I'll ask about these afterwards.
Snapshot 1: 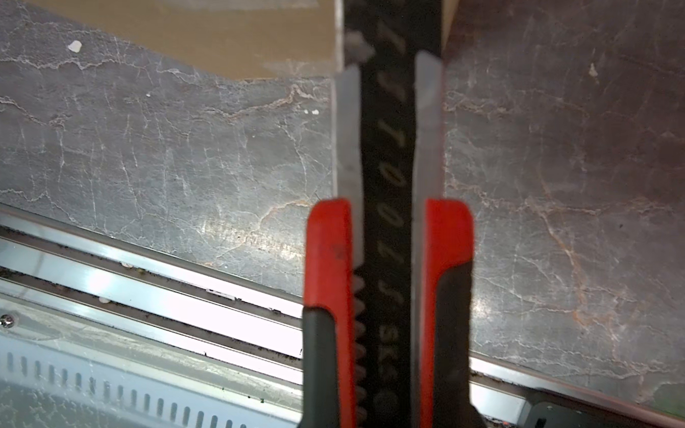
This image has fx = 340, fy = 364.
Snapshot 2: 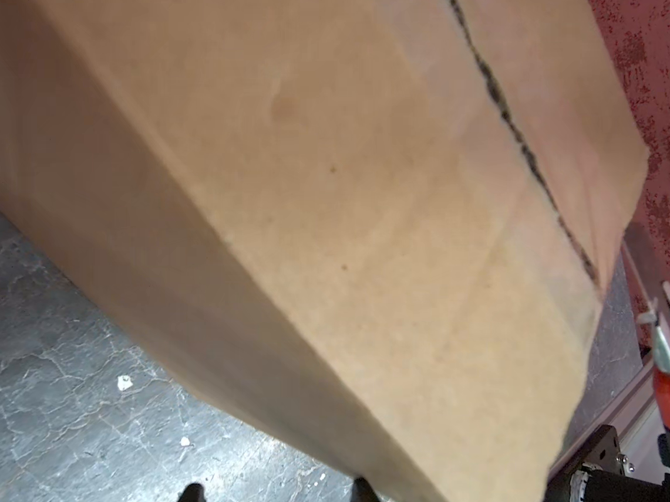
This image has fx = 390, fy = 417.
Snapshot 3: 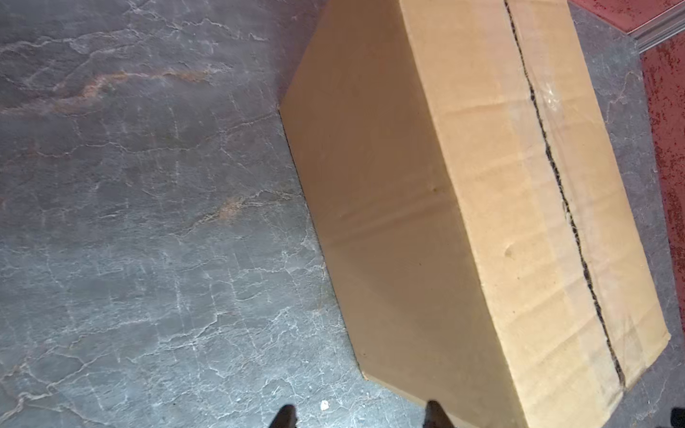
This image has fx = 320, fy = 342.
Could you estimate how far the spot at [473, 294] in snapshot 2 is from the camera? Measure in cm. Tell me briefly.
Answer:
Looks like 7.8 centimeters.
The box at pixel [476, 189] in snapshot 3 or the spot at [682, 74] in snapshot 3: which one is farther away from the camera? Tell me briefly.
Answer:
It would be the spot at [682, 74] in snapshot 3.
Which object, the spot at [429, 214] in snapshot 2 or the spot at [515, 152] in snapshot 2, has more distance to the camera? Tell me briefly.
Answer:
The spot at [515, 152] in snapshot 2 is further.
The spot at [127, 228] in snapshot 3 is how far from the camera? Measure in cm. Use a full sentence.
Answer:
The camera is 22.4 centimeters from the spot at [127, 228] in snapshot 3.
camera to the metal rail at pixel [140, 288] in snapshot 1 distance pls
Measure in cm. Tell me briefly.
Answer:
Around 26.9 centimeters.
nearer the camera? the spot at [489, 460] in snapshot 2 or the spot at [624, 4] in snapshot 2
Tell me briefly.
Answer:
The spot at [489, 460] in snapshot 2 is nearer.
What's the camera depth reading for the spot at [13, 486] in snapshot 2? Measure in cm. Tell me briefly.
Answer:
It's roughly 14.4 centimeters from the lens.
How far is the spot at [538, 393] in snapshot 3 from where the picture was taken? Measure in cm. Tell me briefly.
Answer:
Roughly 12.7 centimeters.
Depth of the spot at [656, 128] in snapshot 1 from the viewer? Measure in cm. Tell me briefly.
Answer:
The spot at [656, 128] in snapshot 1 sits about 19.0 centimeters away.
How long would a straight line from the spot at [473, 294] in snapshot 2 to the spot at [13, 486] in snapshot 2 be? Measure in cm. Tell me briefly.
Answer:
The distance is about 19.4 centimeters.
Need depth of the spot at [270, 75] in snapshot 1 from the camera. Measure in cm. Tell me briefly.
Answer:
Close to 22.4 centimeters.
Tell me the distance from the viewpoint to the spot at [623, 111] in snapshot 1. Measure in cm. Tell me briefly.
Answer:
Its depth is about 19.2 centimeters.
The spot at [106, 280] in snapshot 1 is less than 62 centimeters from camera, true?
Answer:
yes
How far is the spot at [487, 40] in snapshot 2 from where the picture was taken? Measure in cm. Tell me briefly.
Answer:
It's about 9.3 centimeters away.
